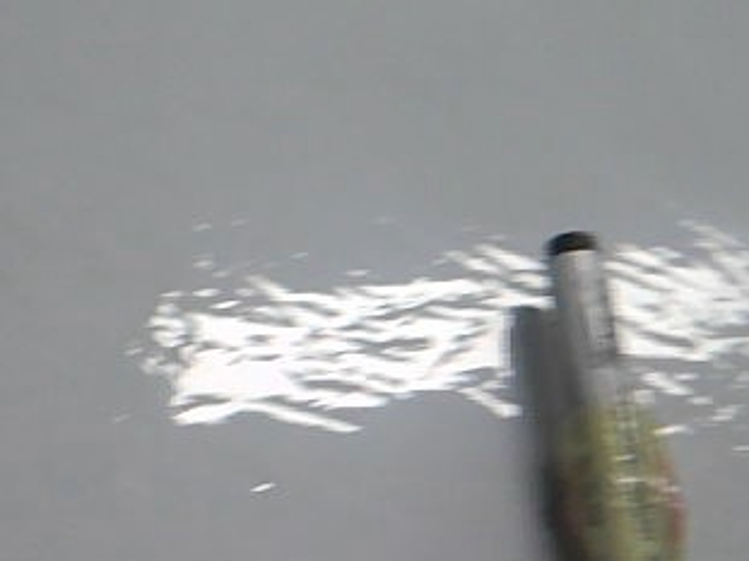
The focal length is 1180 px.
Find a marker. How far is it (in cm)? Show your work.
Pixel: (615, 473)
Edge pixels: (563, 512), (673, 475)
Span in pixels = √((673 − 563)² + (512 − 475)²) = 116 px
Physical span ≈ 2.7 cm
Depth = focal length × physical span ÷ span in pixels = 1180 × 2.7 ÷ 116 = 27.5 cm
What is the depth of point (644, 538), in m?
0.28
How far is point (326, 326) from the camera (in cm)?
32.0
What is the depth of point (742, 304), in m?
0.33
